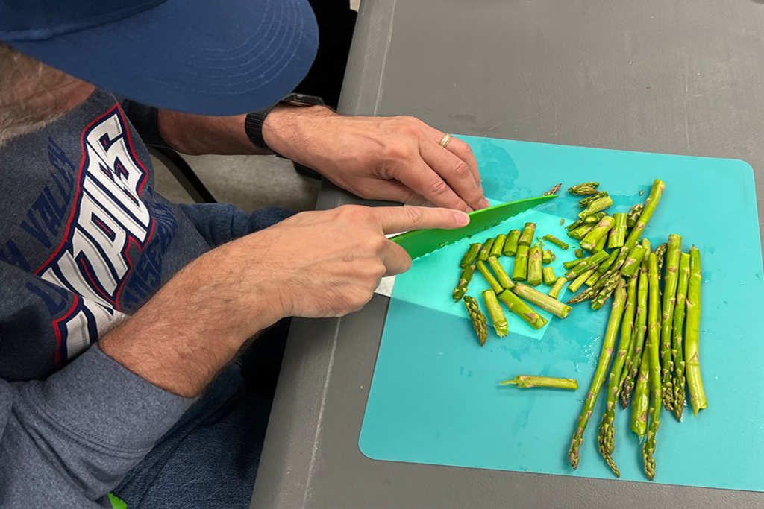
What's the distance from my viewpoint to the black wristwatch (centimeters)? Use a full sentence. Along the camera's viewing axis, the black wristwatch is 71.6 cm out.
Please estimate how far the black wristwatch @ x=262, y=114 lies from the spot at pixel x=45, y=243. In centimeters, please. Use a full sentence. Measured in 3D, the distance from the black wristwatch @ x=262, y=114 to the spot at pixel x=45, y=243 is 21.6 cm.
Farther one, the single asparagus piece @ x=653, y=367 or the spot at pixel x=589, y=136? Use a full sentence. For the single asparagus piece @ x=653, y=367 versus the spot at pixel x=589, y=136, the deeper object is the spot at pixel x=589, y=136.
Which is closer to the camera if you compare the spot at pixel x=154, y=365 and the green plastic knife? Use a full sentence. In the comparison between the spot at pixel x=154, y=365 and the green plastic knife, the closer to the camera is the spot at pixel x=154, y=365.
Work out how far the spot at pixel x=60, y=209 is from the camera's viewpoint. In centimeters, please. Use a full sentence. The spot at pixel x=60, y=209 has a depth from the camera of 60.4 cm.
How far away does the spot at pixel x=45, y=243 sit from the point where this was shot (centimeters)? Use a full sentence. Looking through the camera, the spot at pixel x=45, y=243 is about 59.5 cm away.
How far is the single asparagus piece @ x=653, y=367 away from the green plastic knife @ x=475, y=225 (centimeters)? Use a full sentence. The green plastic knife @ x=475, y=225 lies at a distance from the single asparagus piece @ x=653, y=367 of about 17.4 cm.
